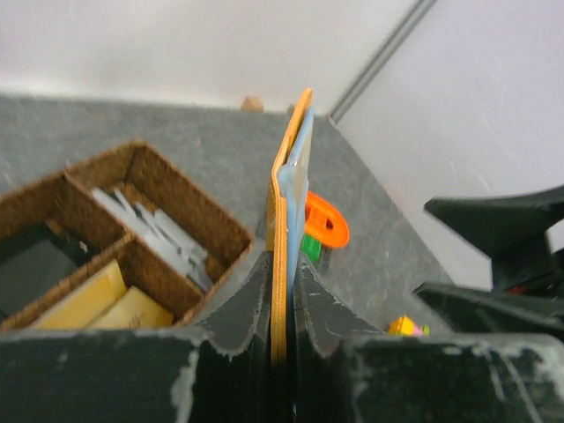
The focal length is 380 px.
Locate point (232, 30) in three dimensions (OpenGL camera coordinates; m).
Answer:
(-0.082, 0.298, -0.626)

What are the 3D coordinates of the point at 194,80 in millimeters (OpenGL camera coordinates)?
(-154, 230, -671)

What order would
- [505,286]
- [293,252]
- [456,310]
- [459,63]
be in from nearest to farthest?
1. [293,252]
2. [456,310]
3. [505,286]
4. [459,63]

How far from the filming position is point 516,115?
2.288 feet

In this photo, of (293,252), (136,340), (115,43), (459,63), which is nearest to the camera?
(136,340)

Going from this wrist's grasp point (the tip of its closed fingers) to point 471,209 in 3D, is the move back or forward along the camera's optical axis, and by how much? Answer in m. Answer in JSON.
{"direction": "forward", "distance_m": 0.146}

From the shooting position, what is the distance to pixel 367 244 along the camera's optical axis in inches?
27.51

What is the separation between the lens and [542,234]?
0.942 ft

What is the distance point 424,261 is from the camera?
0.768 meters

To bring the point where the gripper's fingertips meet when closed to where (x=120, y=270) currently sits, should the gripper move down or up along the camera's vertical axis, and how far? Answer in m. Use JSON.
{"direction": "down", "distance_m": 0.040}

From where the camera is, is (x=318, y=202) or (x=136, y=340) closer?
(x=136, y=340)

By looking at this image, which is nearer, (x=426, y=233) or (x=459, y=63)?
(x=459, y=63)

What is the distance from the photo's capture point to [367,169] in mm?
884

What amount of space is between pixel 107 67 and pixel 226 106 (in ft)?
0.797

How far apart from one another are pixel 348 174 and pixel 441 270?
28.1cm

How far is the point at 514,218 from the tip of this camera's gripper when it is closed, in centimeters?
22.6

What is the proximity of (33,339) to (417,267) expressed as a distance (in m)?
0.768

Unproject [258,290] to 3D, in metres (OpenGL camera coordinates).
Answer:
(-0.006, -0.021, -0.102)

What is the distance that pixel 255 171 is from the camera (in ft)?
2.164

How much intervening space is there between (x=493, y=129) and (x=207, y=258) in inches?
23.74

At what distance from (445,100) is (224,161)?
48.7cm

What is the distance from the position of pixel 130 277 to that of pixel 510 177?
698 millimetres

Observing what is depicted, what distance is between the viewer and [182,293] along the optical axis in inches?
14.92

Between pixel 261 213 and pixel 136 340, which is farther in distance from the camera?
pixel 261 213

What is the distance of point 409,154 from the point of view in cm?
86.1

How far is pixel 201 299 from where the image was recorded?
368 mm

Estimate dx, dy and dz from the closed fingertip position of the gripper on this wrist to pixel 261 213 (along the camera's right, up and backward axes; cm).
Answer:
(-3.3, 1.6, -45.2)
